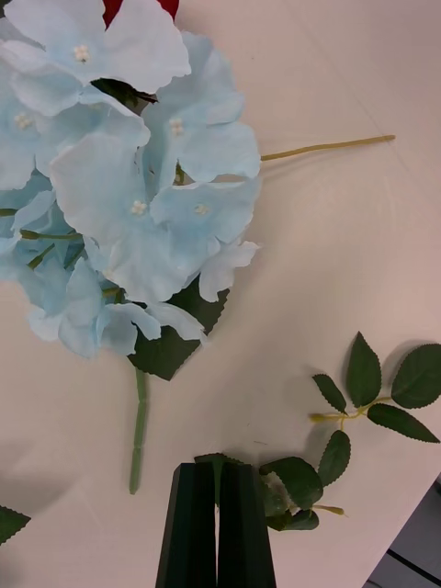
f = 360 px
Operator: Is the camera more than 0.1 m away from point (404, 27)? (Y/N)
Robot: Y
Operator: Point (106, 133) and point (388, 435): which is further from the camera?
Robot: point (388, 435)
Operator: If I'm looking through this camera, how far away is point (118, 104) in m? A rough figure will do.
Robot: 0.11 m
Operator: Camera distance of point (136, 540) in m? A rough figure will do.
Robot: 0.25 m
